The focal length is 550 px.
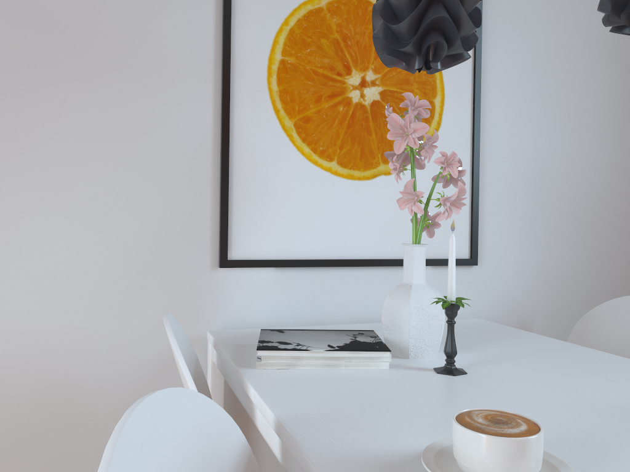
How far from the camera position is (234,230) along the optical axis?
4.77 feet

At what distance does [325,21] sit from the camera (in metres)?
1.53

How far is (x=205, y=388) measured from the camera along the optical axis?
125cm

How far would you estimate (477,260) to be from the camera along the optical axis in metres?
1.68

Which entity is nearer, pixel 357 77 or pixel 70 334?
pixel 70 334

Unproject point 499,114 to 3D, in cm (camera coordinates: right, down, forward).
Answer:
(63, -37, 172)

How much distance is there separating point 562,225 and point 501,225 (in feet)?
0.79

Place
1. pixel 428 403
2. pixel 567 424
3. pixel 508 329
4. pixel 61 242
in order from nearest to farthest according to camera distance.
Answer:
pixel 567 424, pixel 428 403, pixel 61 242, pixel 508 329

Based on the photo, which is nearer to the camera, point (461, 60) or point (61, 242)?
point (461, 60)

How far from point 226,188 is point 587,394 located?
94 cm

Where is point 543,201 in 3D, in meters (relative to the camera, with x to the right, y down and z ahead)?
(0.80, -0.09, 1.78)

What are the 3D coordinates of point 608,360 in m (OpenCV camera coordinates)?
(0.66, 0.28, 1.16)

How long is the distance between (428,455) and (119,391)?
3.21 ft

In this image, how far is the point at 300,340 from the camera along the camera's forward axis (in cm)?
112

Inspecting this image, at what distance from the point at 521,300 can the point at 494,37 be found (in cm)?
84

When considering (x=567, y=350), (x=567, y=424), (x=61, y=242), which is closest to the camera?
(x=567, y=424)

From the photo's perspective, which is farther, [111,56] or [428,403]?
[111,56]

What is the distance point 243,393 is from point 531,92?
4.43 ft

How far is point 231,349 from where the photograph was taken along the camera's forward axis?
121 centimetres

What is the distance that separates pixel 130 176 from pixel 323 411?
839mm

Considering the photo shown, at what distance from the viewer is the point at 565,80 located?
180cm

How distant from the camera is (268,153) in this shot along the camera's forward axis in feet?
4.86

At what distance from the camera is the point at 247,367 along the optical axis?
106 cm
